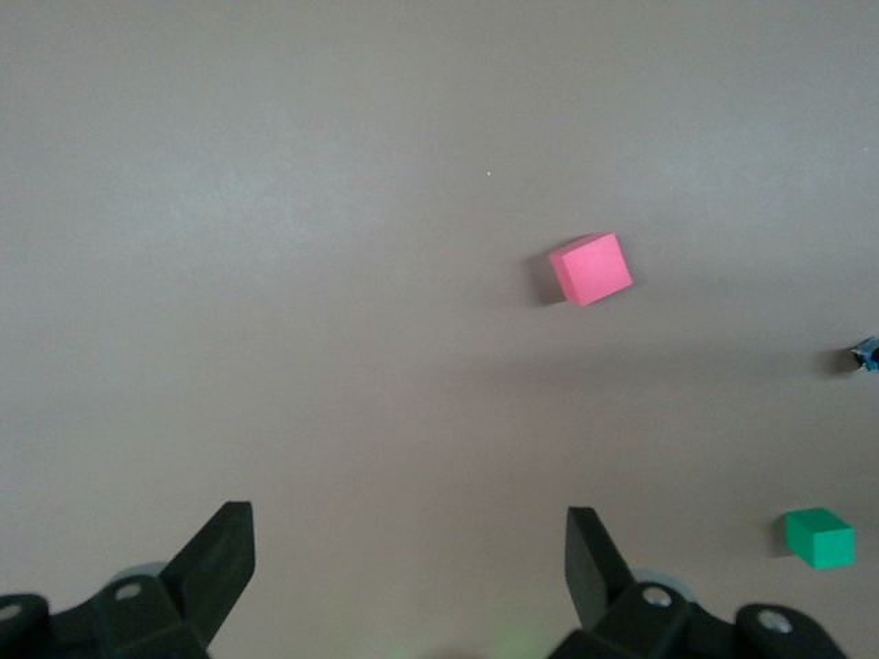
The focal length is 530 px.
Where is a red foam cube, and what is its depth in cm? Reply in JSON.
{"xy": [591, 267], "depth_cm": 55.8}
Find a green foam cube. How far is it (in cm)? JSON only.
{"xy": [819, 536], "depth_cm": 63.7}
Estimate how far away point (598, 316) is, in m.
0.629
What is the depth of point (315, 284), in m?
0.612
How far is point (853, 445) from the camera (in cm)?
66.9
